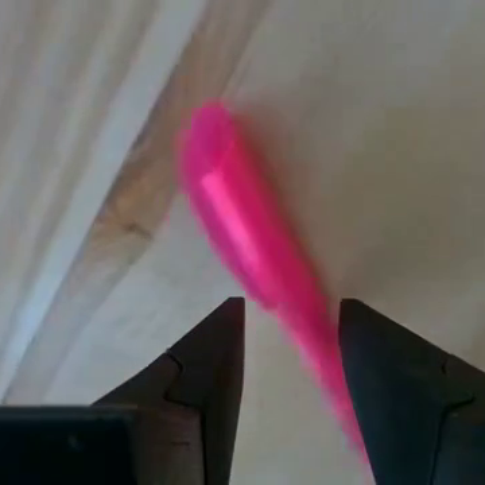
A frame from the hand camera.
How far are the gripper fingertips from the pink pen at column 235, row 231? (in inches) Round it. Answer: approximately 1 in
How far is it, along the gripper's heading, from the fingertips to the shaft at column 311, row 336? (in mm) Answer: approximately 8 mm
